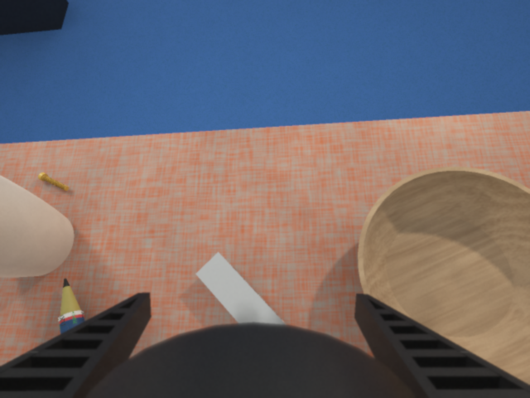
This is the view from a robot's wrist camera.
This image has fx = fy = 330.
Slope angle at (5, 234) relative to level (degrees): 88°
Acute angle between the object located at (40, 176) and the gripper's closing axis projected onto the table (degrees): 26°
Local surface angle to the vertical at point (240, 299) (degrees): 90°
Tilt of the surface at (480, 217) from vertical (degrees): 47°
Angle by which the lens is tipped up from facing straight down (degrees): 21°
